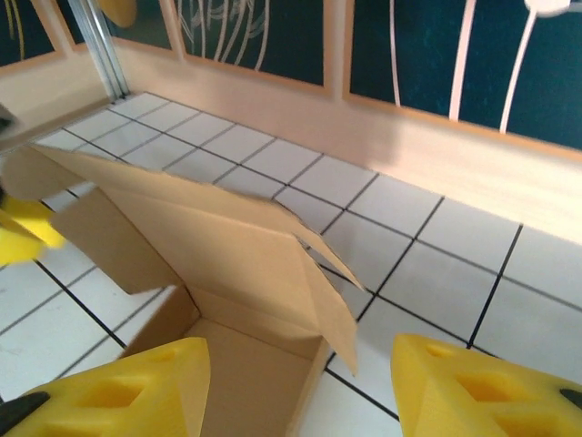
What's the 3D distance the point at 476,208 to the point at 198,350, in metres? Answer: ~0.473 metres
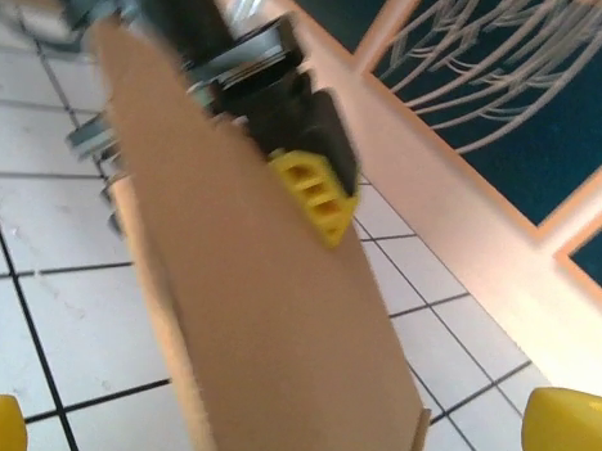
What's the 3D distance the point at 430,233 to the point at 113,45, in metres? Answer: ~0.578 metres
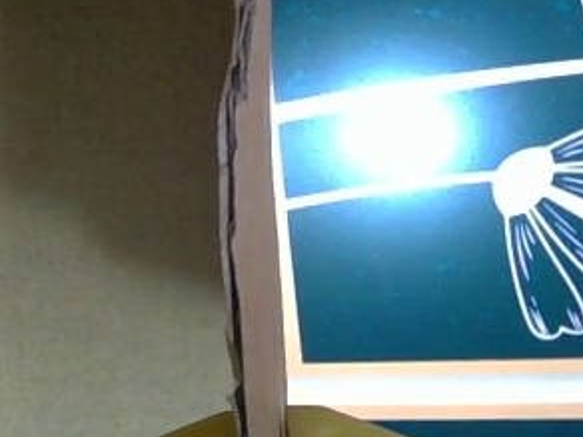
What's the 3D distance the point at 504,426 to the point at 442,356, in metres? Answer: ~0.063 metres
